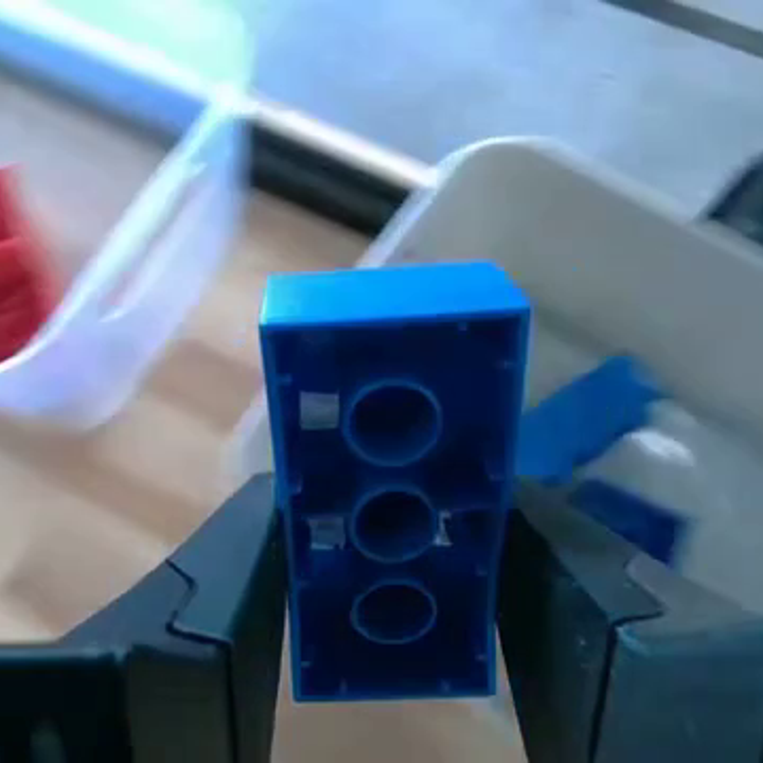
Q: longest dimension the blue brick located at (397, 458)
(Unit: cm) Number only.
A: 5.8
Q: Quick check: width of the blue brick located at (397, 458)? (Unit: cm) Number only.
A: 2.8
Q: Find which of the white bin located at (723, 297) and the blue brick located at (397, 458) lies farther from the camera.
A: white bin
